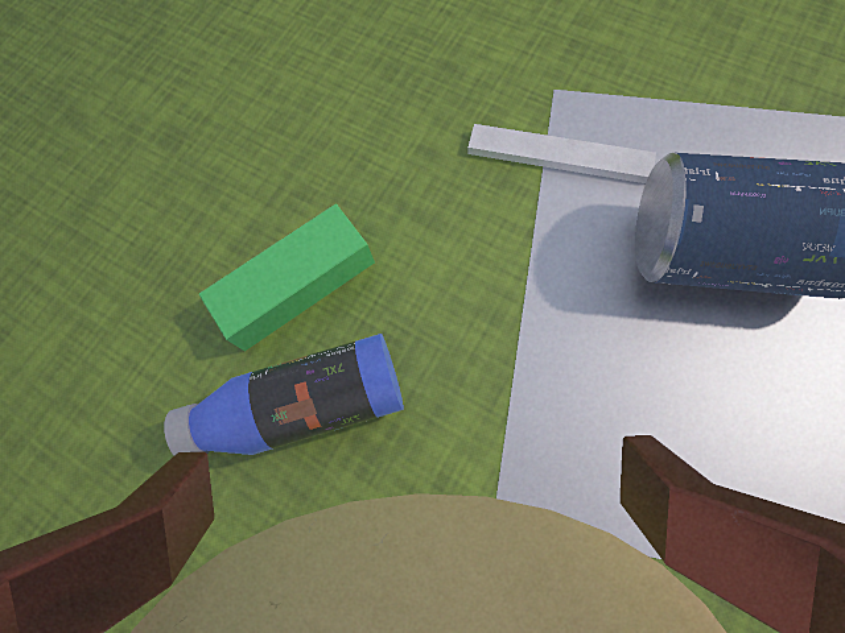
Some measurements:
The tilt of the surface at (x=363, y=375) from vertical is 82 deg.
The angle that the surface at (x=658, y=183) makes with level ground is 90 deg.
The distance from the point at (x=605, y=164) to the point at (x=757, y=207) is 0.110 meters.
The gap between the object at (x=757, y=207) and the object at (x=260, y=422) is 0.157 meters.
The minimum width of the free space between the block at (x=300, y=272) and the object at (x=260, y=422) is 0.024 meters.
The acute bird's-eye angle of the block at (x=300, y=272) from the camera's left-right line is 36 deg.
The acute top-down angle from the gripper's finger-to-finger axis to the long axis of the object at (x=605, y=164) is 16 deg.
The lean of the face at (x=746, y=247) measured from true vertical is 43 deg.
